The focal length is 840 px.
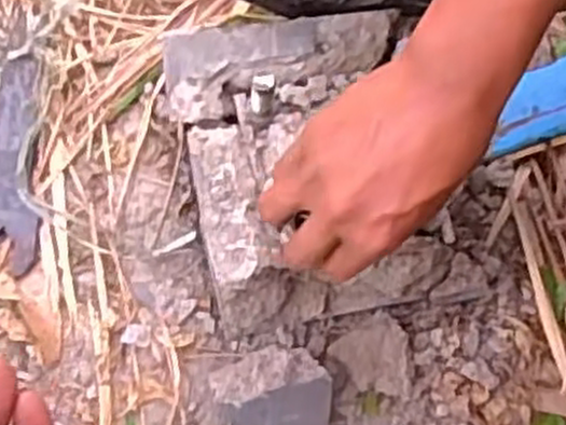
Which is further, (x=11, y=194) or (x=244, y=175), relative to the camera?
(x=11, y=194)

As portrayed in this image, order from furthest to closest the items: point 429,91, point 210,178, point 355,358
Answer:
point 355,358 → point 210,178 → point 429,91

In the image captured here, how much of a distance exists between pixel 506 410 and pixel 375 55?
29.6 centimetres

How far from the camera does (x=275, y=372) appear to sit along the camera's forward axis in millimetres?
633

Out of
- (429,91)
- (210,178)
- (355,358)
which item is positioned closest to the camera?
(429,91)

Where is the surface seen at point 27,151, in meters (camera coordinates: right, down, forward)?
(-0.200, -0.048, 0.655)

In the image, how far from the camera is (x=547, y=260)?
686mm

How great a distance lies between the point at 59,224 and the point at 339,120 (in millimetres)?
296

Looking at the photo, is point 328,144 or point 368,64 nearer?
point 328,144

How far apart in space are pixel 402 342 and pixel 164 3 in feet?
1.117

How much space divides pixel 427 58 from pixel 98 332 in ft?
1.189

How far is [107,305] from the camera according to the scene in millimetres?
657

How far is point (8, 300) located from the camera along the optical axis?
0.655 metres

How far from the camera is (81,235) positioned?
0.658 m

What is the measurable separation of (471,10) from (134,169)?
0.358m

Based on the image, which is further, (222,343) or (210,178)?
(222,343)

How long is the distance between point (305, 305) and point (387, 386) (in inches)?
3.54

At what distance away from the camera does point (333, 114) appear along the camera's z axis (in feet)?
1.465

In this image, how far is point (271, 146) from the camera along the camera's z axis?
1.983ft

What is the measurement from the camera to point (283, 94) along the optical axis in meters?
0.614

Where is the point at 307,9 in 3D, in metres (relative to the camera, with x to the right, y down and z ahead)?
(0.019, -0.153, 0.634)

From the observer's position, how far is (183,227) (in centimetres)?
67.7

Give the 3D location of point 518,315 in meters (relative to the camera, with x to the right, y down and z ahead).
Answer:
(0.187, 0.082, 0.679)
